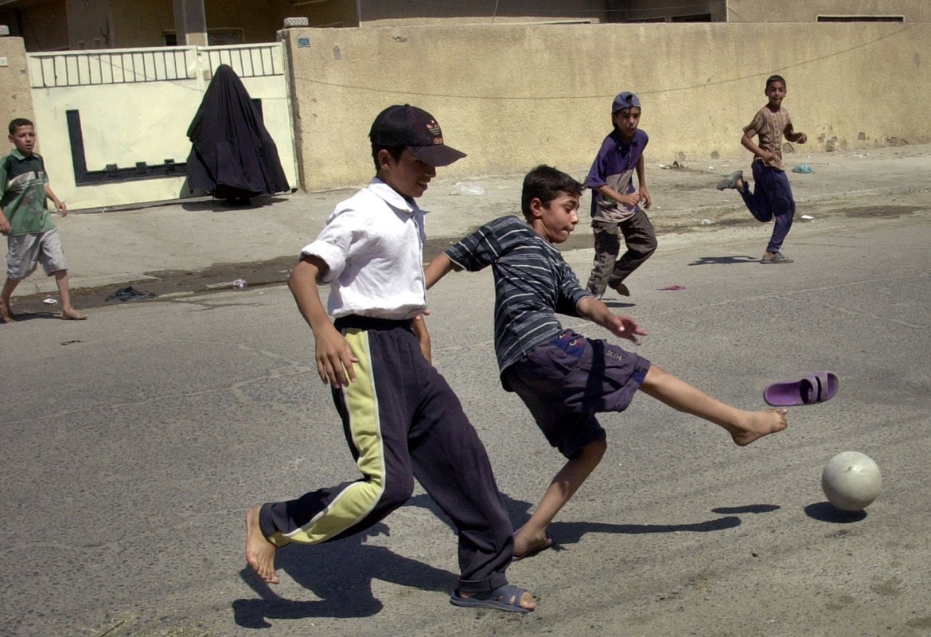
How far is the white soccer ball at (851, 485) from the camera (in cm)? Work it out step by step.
Edges: (821, 481), (882, 481)
Real size ≈ 24.2 cm
Apparent size = 882 − 821 = 61 px
Focal length ≈ 1050 px
Distance = focal length × real size ÷ apparent size = 1050 × 24.2 ÷ 61 = 416.6 cm
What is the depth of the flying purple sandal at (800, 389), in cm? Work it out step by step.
Edges: (764, 402), (839, 382)
Real size ≈ 29.1 cm
Apparent size = √((839 − 764)² + (402 − 382)²) = 78 px
Distance = focal length × real size ÷ apparent size = 1050 × 29.1 ÷ 78 = 391.7 cm
